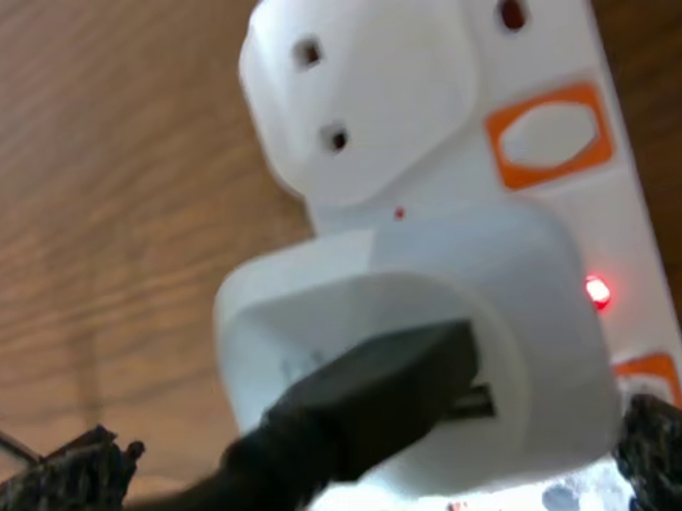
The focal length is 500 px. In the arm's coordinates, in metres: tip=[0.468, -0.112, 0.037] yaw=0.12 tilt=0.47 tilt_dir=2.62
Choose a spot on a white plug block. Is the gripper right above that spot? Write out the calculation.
White plug block: at (359, 66)
Where the gripper would land: (351, 457)
Gap right in the image ~ -0.005 m
Gap up in the image ~ 0.074 m
Image right, in the arm's axes = (cos(yaw), sin(yaw)) = (cos(0.12), sin(0.12)) = (0.993, 0.120)
Image up, in the arm's axes = (-sin(yaw), cos(yaw)) = (-0.120, 0.993)
Move = gap right * image right + gap up * image up = -0.005 * (0.993, 0.120) + 0.074 * (-0.120, 0.993) = (-0.014, 0.073) m
Goal = tip + move = (0.468, -0.112) + (-0.014, 0.073) = (0.454, -0.039) m
Distance to move = sqrt((-0.014)**2 + 0.073**2) = 0.074 m
Lined up (within 0.02 m)? 0.074 >= 0.02, so no
